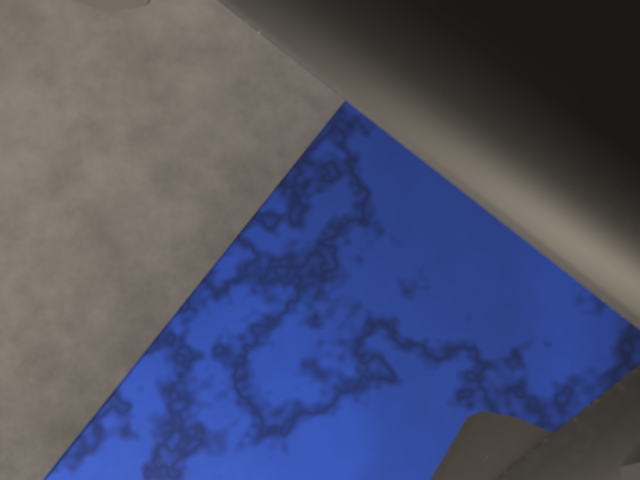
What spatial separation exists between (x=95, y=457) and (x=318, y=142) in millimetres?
230

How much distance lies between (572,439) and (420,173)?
531 millimetres

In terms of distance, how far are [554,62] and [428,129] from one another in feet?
0.136

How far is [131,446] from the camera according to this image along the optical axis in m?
0.964

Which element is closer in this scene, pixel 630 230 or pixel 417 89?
pixel 630 230

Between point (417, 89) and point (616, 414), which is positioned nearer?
point (417, 89)

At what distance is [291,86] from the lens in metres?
2.018

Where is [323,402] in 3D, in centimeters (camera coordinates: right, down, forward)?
(0.2, 9.3, 97.3)

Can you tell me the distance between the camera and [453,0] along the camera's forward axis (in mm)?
345

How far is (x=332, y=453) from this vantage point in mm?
963

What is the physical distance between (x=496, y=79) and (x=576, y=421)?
0.198m

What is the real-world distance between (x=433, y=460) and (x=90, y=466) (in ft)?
0.633

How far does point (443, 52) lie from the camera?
348 mm

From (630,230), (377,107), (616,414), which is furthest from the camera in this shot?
(616,414)

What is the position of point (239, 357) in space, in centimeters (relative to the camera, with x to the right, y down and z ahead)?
(-4.6, 6.8, 98.2)

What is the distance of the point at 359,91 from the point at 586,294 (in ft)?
2.090

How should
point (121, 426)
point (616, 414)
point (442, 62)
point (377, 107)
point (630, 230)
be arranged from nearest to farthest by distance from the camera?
point (630, 230) < point (442, 62) < point (377, 107) < point (616, 414) < point (121, 426)

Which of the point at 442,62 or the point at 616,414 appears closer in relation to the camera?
the point at 442,62

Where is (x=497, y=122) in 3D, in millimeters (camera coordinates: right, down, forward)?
(35, -23, 341)

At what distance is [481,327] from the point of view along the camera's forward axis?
988 millimetres

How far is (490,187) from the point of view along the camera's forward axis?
0.353m

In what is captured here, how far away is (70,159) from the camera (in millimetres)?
1986

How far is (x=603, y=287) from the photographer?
33.8 centimetres
